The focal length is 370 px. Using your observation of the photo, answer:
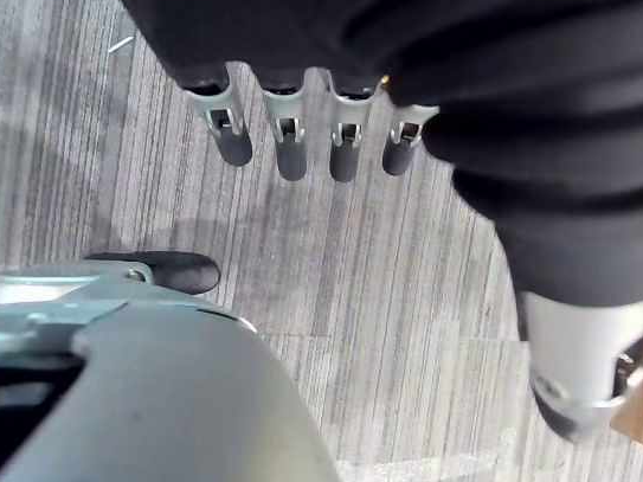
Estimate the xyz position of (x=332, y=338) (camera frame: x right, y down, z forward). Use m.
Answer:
(0.020, 0.185, 0.698)

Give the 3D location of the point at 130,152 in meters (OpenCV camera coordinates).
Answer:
(-0.273, -0.127, 0.546)

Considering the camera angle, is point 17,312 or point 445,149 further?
point 17,312

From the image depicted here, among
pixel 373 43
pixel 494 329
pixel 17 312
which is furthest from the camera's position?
pixel 494 329

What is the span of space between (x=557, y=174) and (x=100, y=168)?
0.60 m

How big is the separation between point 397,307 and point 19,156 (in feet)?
2.13

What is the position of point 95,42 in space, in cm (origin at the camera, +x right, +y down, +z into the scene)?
(-30.6, -27.0, 52.1)

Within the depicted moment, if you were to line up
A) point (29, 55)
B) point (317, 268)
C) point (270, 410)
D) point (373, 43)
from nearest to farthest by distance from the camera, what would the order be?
point (373, 43), point (270, 410), point (29, 55), point (317, 268)

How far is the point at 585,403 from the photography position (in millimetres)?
81

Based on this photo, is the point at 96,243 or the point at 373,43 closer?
the point at 373,43

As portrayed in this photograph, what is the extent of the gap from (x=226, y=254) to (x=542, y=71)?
1.935 ft

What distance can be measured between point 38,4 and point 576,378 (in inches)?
26.84

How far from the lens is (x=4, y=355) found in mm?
125

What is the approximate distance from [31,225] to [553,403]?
616 millimetres

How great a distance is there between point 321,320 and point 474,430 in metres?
0.52

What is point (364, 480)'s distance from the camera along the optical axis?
2.512 ft

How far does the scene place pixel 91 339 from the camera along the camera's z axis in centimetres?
13.3

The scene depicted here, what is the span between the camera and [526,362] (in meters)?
0.93

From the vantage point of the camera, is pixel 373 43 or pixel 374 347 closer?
pixel 373 43

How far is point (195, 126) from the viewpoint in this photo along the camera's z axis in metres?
0.57

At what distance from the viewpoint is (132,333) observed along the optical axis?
0.14 meters

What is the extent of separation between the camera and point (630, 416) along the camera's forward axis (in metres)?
1.08

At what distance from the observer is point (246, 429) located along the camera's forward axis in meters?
0.11
